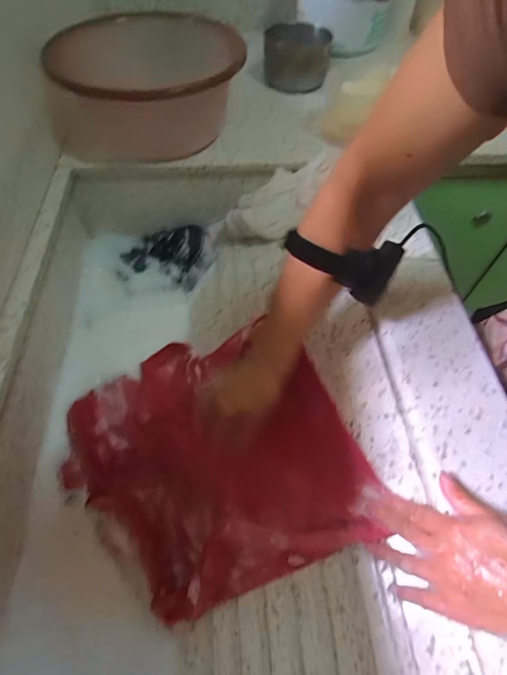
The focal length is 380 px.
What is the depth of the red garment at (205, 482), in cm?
48.5
